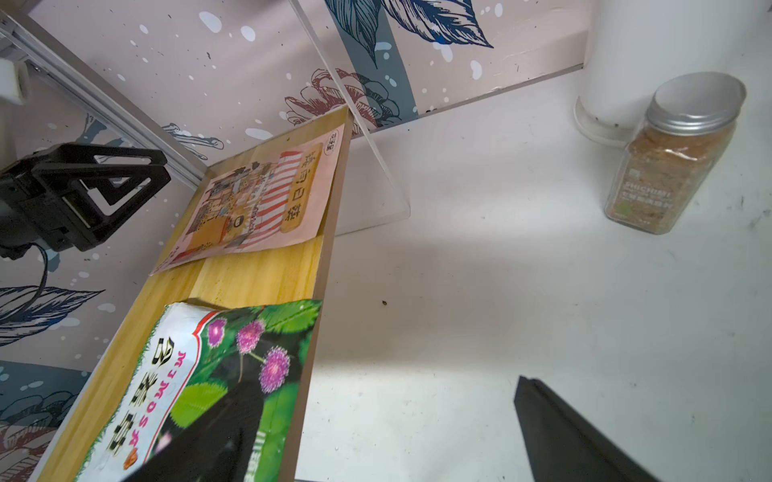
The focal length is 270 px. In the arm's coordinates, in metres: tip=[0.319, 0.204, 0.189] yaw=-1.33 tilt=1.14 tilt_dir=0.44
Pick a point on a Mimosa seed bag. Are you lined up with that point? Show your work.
Mimosa seed bag: at (200, 376)
Spot straight below the gripper: (471, 428)
Gap right in the image ≈ -0.122 m
Gap up in the image ≈ 0.015 m
Image right, in the arm's axes = (cos(yaw), sin(yaw)) = (cos(-1.33), sin(-1.33)) = (0.238, -0.971)
Image up, in the arm's axes = (-sin(yaw), cos(yaw)) = (0.971, 0.238)
Move = gap right × image right + gap up × image up = -0.122 × (0.238, -0.971) + 0.015 × (0.971, 0.238) = (-0.014, 0.122) m
Target = tip + move = (0.319, 0.204) + (-0.014, 0.122) = (0.305, 0.326) m
Length of the move = √((-0.014)² + 0.122²) = 0.123 m
Lined up (within 0.02 m)? 0.123 ≥ 0.02, so no
